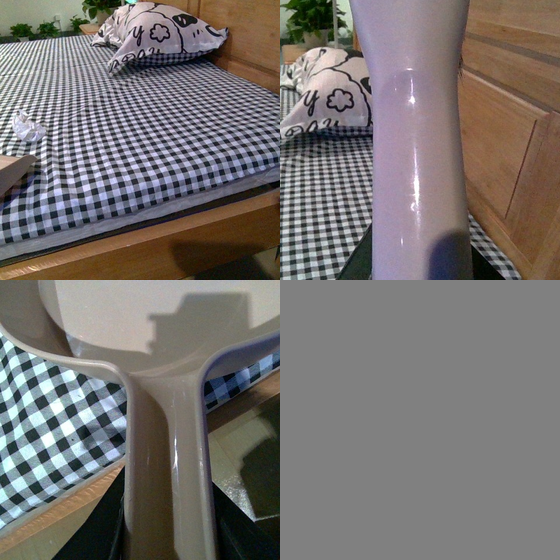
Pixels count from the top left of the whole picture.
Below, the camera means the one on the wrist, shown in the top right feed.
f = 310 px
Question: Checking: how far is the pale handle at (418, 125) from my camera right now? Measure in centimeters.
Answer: 8 cm

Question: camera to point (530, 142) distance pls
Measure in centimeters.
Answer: 46 cm

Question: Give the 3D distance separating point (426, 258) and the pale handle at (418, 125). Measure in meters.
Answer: 0.03 m

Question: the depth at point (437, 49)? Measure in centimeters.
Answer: 8 cm

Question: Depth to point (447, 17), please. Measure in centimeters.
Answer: 9 cm

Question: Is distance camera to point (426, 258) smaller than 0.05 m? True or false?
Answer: false

